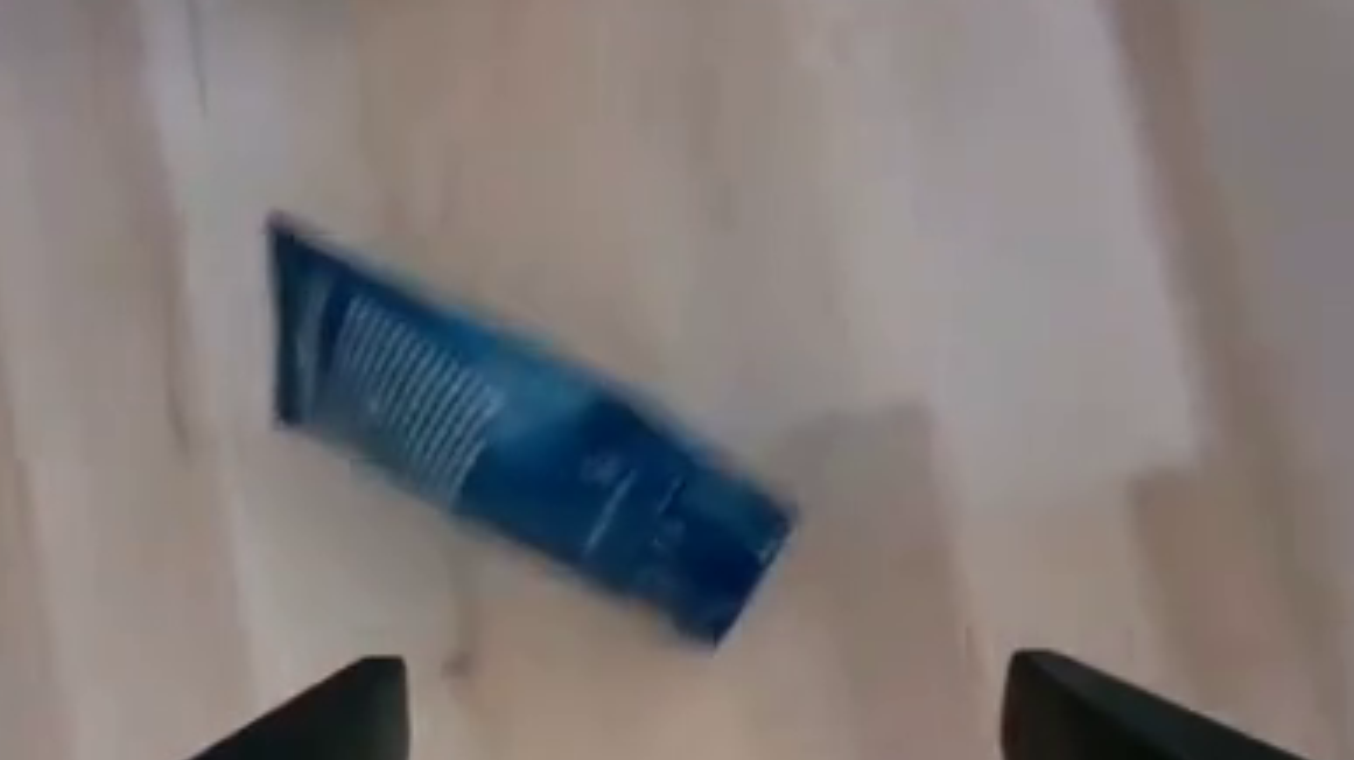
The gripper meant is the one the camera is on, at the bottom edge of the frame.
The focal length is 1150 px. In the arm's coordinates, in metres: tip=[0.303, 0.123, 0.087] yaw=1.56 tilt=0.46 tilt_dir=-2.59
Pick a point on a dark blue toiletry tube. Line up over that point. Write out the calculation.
Dark blue toiletry tube: pixel (439, 394)
Going straight down, the gripper lands at: (820, 643)
Offset right in the image ~ -0.059 m
Offset up in the image ~ 0.042 m
Image right, in the arm's axes = (cos(yaw), sin(yaw)) = (cos(1.56), sin(1.56)) = (0.011, 1.000)
Image up, in the arm's axes = (-sin(yaw), cos(yaw)) = (-1.000, 0.011)
Move = offset right * image right + offset up * image up = -0.059 * (0.011, 1.000) + 0.042 * (-1.000, 0.011) = (-0.043, -0.059) m
Target = tip + move = (0.303, 0.123) + (-0.043, -0.059) = (0.260, 0.064) m
Distance to move = sqrt((-0.043)**2 + (-0.059)**2) = 0.073 m
Lined up before moving (within 0.02 m)? 0.073 >= 0.02, so no
